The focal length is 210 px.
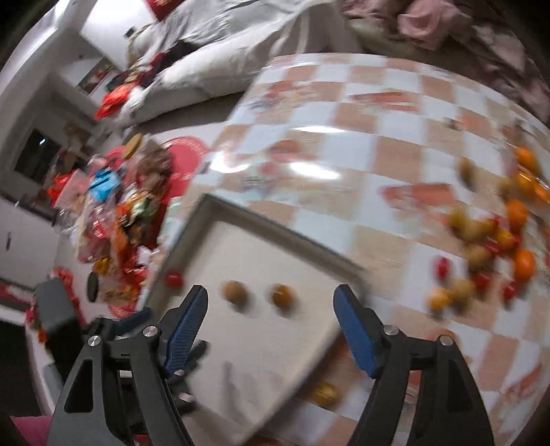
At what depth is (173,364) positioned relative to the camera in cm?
6.3

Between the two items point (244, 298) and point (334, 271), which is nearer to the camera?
point (334, 271)

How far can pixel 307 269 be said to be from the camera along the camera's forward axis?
0.207 m

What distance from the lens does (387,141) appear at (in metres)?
0.215

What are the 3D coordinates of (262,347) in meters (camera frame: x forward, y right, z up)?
(0.194, -0.007, -0.116)

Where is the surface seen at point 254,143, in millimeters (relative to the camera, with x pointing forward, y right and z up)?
(298, -24, 138)

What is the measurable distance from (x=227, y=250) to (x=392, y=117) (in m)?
0.286

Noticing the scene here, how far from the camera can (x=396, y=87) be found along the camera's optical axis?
0.761 ft

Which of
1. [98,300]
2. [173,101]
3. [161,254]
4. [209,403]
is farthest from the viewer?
[173,101]

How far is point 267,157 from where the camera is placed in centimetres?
27.8

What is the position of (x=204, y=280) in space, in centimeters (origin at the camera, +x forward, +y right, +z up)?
(24.8, -8.1, -5.8)

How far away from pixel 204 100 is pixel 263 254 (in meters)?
1.543

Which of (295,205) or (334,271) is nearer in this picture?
(334,271)

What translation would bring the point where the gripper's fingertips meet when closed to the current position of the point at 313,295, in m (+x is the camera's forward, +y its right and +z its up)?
(0.067, 0.041, -0.023)

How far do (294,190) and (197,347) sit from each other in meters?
0.199

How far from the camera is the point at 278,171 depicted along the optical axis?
0.861 ft

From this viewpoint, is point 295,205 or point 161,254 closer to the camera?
point 295,205

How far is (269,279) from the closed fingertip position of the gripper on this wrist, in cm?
9.0

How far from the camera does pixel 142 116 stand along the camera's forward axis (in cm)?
159.6

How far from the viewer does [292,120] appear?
0.935 ft

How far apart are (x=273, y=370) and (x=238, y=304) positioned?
0.267 ft

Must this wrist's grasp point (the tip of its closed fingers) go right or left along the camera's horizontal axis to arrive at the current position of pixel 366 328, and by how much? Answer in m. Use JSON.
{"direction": "right", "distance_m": 0.039}

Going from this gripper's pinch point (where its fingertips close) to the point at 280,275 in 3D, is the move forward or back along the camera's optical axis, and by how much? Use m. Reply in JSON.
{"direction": "forward", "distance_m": 0.086}

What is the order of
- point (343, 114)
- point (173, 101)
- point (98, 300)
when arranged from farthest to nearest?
point (173, 101)
point (98, 300)
point (343, 114)

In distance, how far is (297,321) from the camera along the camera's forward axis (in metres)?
0.192

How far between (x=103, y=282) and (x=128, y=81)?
2388 millimetres

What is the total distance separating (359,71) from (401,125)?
0.158 meters
